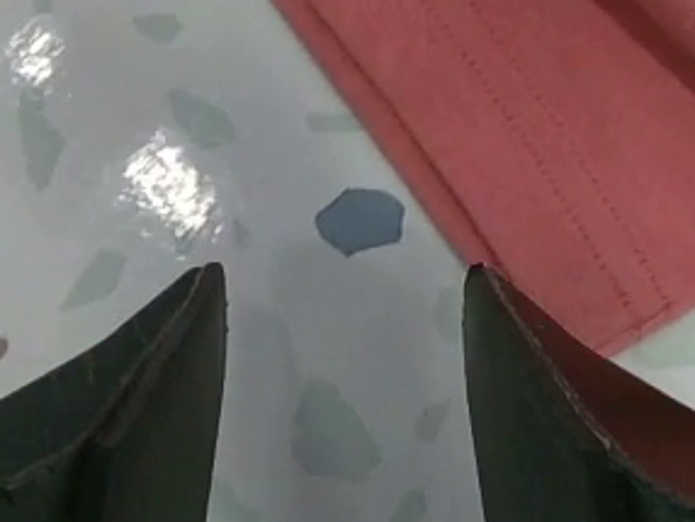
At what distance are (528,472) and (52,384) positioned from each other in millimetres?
49

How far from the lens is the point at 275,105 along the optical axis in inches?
6.79

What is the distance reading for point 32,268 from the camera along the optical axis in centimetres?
18.0

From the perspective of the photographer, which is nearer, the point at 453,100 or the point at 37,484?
the point at 37,484

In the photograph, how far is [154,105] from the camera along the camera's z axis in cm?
17.5

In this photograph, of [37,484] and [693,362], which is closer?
[37,484]

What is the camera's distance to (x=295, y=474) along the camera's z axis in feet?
0.59

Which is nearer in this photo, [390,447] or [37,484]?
[37,484]

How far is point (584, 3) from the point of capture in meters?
0.16

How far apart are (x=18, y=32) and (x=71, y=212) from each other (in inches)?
1.38

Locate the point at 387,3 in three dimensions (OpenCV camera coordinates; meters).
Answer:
(0.007, -0.046, 0.167)

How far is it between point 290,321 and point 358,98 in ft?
0.14

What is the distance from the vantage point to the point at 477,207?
6.71 inches

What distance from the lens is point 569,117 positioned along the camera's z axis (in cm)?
16.7

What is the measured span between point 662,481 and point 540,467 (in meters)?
0.02

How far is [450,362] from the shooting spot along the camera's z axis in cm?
17.5

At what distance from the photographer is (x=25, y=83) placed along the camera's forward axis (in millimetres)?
177

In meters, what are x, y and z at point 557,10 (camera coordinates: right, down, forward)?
(0.037, -0.044, 0.165)

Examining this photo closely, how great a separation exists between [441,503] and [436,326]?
0.107ft

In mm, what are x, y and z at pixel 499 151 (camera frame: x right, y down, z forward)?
(27, -20, 169)

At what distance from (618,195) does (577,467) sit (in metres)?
0.10
